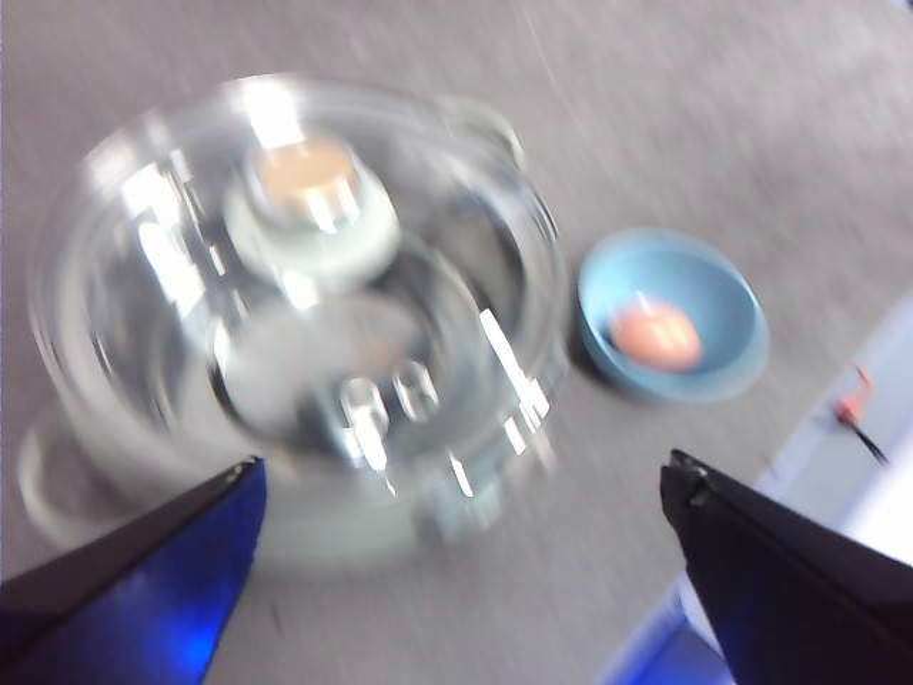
[INFO] gripper-frame in-plane fingertip move to the knob at <307, 200>: Left by 2.5 in; up by 1.4 in.
[INFO] Vertical direction from the gripper's centerline to the steamer at <307, 500> in wrist view: Down.
[INFO] the steamer at <307, 500> lateral displacement relative to the gripper: Left by 2.5 in.
[INFO] the lid at <159, 358> horizontal side vs hand: Left.
[INFO] the lid at <159, 358> depth along approach from the gripper tips: 7.9 in.
